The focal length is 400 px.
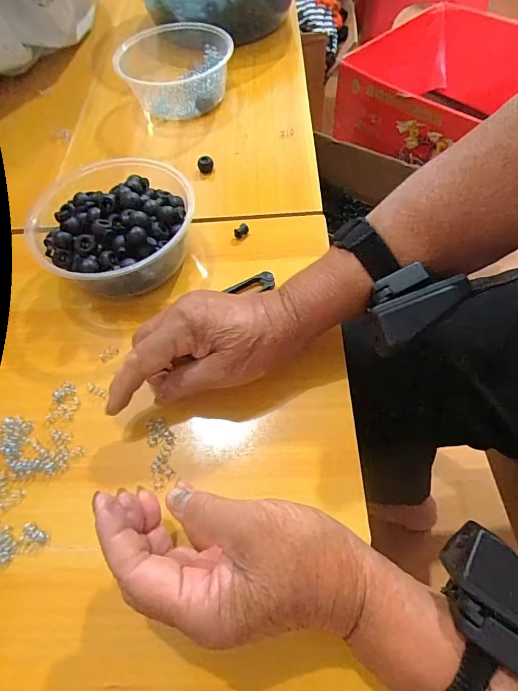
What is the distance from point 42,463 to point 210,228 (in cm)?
25.3

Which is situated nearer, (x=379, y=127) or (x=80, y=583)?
(x=80, y=583)

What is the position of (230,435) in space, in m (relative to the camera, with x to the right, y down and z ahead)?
(-0.021, 0.066, 0.295)

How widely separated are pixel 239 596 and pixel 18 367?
26.5 cm

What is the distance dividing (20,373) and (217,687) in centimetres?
26.7

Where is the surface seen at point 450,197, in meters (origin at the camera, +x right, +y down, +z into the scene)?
(0.119, -0.092, 0.249)

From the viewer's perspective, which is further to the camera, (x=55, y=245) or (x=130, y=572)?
(x=55, y=245)

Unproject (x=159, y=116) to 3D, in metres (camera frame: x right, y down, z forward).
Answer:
(-0.124, -0.286, 0.502)

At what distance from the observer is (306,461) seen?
284 mm

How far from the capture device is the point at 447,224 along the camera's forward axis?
25.3 cm

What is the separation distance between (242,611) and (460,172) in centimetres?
27.1

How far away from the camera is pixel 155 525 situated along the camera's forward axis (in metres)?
0.241

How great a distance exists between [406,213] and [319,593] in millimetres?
225

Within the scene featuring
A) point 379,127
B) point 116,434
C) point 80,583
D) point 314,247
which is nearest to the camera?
point 80,583

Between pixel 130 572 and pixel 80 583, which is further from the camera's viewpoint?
pixel 80 583

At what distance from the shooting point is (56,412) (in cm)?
31.1

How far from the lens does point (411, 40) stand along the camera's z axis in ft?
3.035

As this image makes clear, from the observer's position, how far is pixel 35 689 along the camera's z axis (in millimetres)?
229

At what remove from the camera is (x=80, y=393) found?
1.050ft

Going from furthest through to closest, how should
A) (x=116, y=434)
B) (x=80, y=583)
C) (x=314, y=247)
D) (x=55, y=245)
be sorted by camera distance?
(x=314, y=247) > (x=55, y=245) > (x=116, y=434) > (x=80, y=583)

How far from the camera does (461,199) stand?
24.7 centimetres

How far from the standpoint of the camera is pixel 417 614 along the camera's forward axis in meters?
0.189

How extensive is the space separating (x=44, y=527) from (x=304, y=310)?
0.228 m
